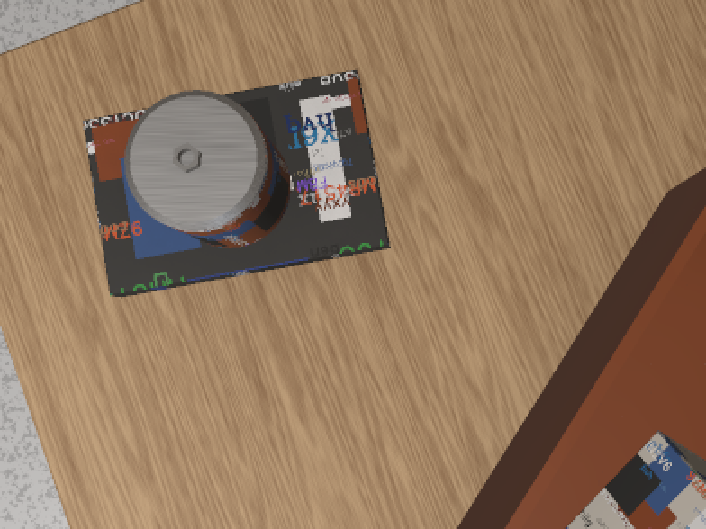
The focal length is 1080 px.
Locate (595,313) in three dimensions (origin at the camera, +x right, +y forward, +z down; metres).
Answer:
(0.147, 0.654, 0.030)

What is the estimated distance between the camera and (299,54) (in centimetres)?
70.1

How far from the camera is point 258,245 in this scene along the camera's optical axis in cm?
66.7

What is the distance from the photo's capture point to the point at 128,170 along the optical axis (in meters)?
0.56

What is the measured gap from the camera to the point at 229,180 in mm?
559

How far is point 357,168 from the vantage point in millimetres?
666

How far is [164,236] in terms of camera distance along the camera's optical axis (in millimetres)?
671

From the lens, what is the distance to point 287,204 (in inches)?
25.93

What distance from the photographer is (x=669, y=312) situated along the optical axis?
668 mm

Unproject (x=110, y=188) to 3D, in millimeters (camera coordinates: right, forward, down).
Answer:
(-150, 676, -48)

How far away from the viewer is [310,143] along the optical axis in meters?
0.67
